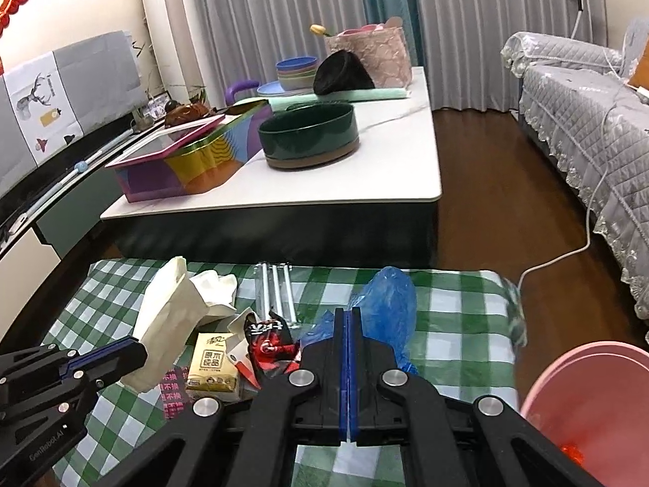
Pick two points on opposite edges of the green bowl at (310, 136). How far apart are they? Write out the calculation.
Real size ≈ 13.4 cm
Edges: (262, 146), (357, 126)
Apparent size = √((357 - 262)² + (146 - 126)²) = 97 px
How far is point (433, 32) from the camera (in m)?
1.586
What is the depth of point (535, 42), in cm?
106.7
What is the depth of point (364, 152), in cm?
41.7
